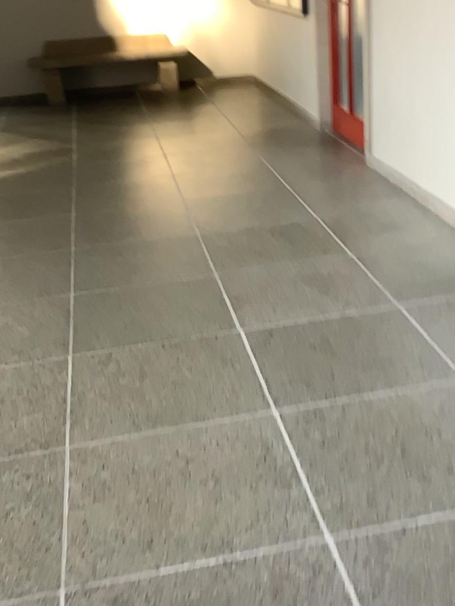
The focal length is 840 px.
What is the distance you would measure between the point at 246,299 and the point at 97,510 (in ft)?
5.03

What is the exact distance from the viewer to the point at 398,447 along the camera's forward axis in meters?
2.59

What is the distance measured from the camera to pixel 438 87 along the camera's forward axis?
175 inches

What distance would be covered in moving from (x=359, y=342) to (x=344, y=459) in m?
0.81

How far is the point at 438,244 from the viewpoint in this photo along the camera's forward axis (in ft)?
13.8

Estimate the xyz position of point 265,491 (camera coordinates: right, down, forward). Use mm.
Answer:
(112, 549, 2448)

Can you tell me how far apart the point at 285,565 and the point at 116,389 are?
115 cm

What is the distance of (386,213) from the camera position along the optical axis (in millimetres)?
4756

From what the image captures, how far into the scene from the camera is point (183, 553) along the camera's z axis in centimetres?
223

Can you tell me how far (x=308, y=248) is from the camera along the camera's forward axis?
430cm

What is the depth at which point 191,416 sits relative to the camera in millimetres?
2868

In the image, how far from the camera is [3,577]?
7.26 ft

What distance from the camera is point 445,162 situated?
4.48 m

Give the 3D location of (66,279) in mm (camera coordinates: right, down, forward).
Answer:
(-794, -115, 4181)

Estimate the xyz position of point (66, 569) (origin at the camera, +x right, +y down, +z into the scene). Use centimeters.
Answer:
(-42, 69, 222)
